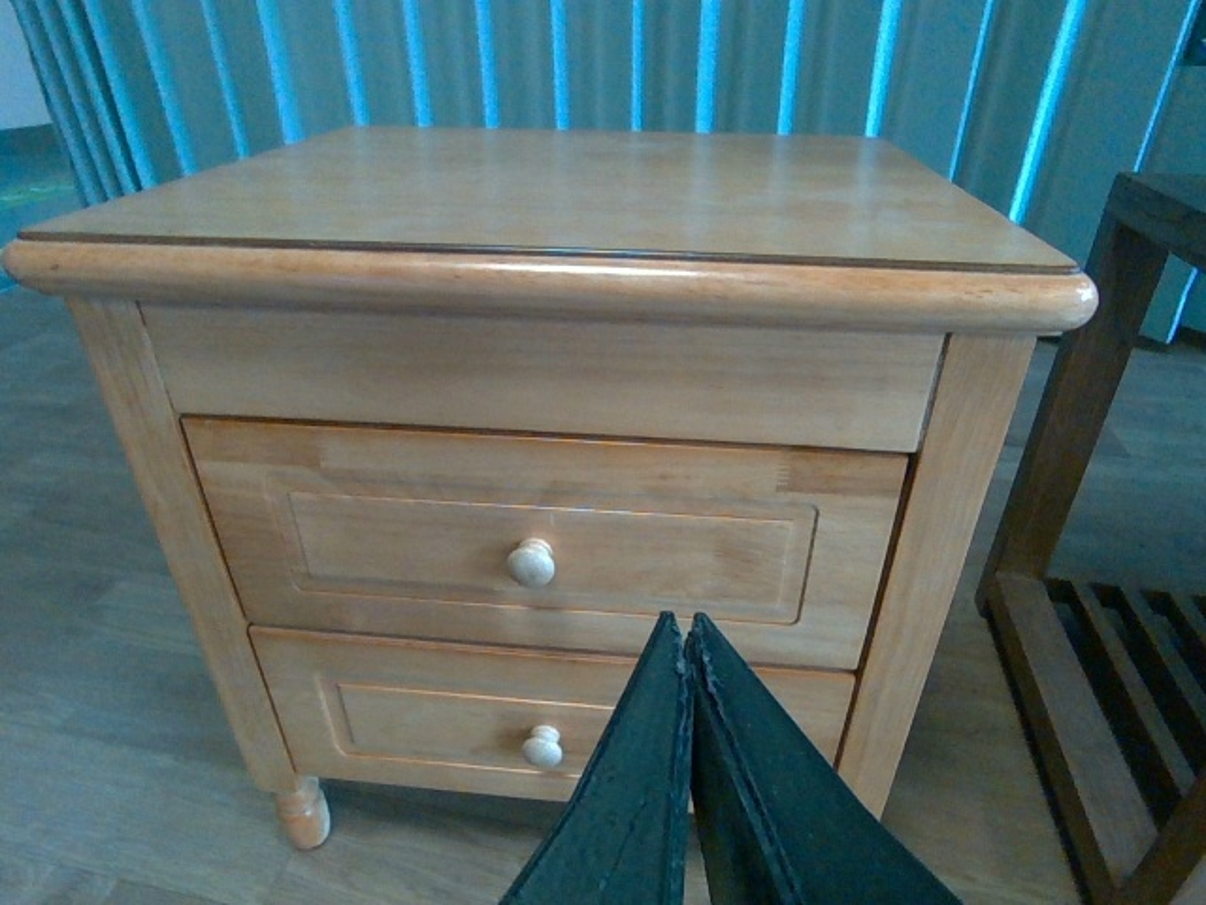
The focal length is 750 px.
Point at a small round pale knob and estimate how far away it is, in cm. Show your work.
Location: (530, 564)
Edges: (516, 581), (550, 547)
Apparent size = √((550 - 516)² + (581 - 547)²) = 48 px
Real size ≈ 2.5 cm
Distance = focal length · real size / apparent size = 750 · 2.5 / 48 = 39.1 cm
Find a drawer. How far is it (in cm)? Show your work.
Location: (353, 528)
Edges: (213, 519), (882, 562)
Apparent size = √((882 - 213)² + (562 - 519)²) = 670 px
Real size ≈ 36.5 cm
Distance = focal length · real size / apparent size = 750 · 36.5 / 670 = 40.9 cm
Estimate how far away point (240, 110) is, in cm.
158.4
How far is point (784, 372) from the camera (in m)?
0.335
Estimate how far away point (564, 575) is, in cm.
41.5
